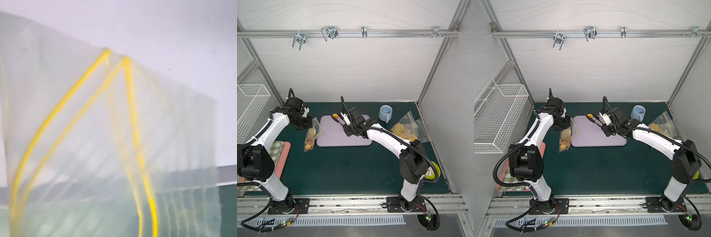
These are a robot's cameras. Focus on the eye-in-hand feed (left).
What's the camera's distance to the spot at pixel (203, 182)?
about 13.6 inches
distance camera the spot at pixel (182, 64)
about 12.0 inches
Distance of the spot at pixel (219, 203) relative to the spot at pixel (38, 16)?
about 9.5 inches
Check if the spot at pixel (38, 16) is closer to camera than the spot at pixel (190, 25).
yes
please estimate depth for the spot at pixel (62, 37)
about 9.6 inches
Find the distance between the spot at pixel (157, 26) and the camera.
about 11.2 inches
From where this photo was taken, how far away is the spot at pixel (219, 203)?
about 14.2 inches
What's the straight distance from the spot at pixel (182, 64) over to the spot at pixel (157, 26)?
about 1.5 inches
